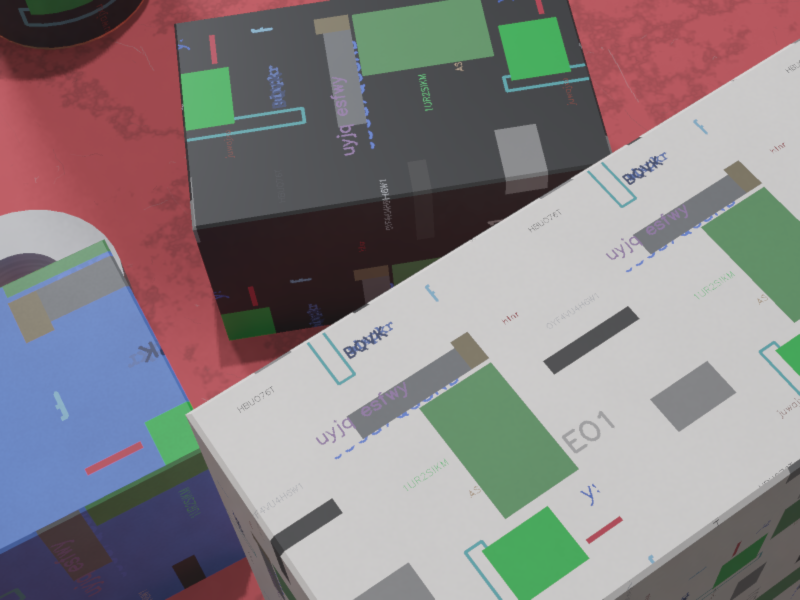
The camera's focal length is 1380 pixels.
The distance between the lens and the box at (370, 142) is 394 mm.
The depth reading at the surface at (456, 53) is 409 mm.
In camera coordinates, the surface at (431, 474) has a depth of 199 mm.
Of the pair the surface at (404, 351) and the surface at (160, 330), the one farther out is the surface at (160, 330).
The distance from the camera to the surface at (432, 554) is 193 mm.
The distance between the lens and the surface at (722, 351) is 207 mm.
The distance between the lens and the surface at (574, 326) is 210 mm.
